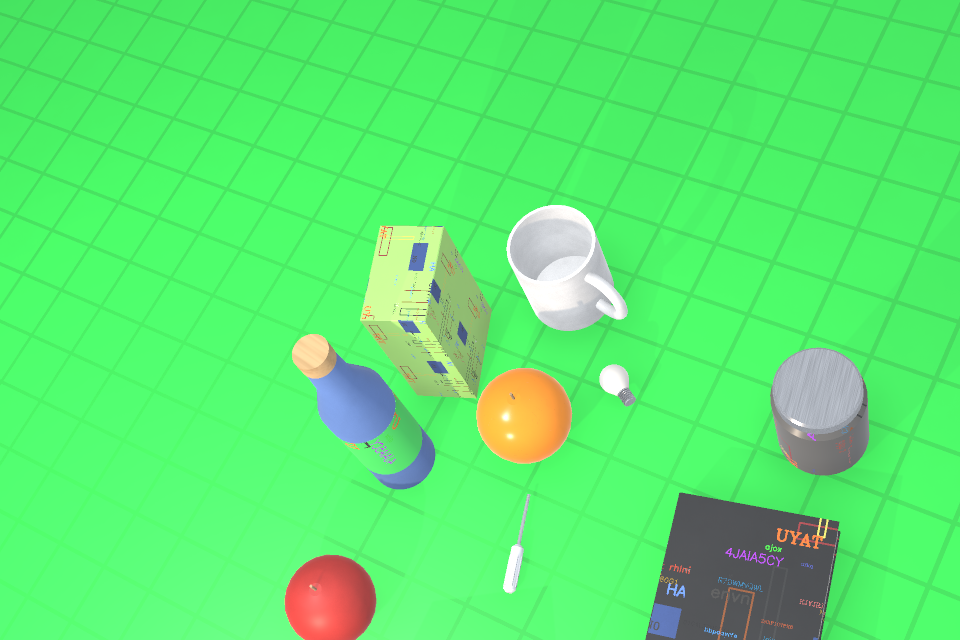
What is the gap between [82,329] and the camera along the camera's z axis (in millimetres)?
1407

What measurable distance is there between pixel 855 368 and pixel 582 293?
254 mm

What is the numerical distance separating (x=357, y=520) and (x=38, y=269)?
0.483 m

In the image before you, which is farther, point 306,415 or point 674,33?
point 674,33

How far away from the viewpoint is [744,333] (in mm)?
1213

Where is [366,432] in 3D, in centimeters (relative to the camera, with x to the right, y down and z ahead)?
(-9.2, 9.1, 111.9)

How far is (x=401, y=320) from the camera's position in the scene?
1123mm

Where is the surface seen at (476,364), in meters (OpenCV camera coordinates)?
(-0.003, 0.040, 1.250)

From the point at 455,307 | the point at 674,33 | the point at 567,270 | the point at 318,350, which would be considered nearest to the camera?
the point at 318,350

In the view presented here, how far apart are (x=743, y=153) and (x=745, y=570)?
410mm

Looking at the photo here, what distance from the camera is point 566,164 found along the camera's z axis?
134.1 cm

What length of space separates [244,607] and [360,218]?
399 mm

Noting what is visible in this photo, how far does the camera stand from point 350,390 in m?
1.088

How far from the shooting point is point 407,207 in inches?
53.87

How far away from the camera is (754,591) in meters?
1.085

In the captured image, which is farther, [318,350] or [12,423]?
[12,423]

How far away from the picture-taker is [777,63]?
1.329 m
